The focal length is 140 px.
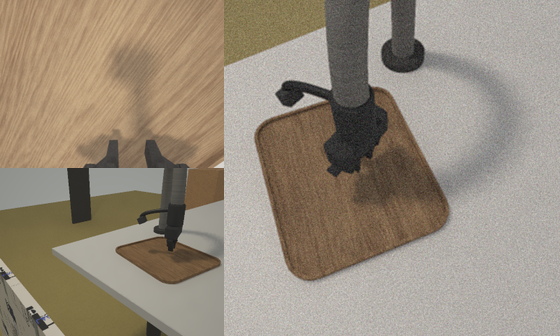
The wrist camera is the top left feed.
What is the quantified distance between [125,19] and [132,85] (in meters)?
0.052

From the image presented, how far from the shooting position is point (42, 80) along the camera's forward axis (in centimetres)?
12.3

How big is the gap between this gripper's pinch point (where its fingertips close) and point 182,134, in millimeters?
58

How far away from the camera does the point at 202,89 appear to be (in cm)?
12.3

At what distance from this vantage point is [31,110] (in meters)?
0.138

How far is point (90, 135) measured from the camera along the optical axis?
0.151 meters

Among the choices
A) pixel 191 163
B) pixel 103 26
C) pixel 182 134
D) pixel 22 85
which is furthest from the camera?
pixel 191 163

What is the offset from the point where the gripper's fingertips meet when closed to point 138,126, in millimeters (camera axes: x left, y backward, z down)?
(-10, -17, -13)

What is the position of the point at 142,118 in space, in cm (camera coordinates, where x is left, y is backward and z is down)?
(-3.0, -13.9, 3.3)

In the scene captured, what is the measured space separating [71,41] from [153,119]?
101 mm

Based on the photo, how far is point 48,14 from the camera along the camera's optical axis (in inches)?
3.94

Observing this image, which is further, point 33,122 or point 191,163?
point 191,163

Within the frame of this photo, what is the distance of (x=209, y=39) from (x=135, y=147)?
123 millimetres

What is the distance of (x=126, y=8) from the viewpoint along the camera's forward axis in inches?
3.83

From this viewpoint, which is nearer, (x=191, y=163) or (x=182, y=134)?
(x=182, y=134)

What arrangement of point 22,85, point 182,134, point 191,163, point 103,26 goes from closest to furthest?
1. point 103,26
2. point 22,85
3. point 182,134
4. point 191,163

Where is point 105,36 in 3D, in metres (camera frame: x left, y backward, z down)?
(0.004, -0.106, -0.035)

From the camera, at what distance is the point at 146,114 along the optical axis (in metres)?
0.137

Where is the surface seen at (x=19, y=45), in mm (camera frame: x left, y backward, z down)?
(71, -110, -29)

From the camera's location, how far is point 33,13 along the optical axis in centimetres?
10.0

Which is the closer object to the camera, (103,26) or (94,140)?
(103,26)

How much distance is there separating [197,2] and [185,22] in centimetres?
1.3

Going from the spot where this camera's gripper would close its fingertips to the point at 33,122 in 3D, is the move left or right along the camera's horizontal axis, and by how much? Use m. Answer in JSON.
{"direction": "left", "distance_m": 0.096}

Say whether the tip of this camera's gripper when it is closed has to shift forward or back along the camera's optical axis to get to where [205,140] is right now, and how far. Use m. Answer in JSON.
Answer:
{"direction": "forward", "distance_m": 0.023}

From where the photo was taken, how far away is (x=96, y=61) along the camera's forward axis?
11.4cm

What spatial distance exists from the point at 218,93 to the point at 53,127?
0.157m
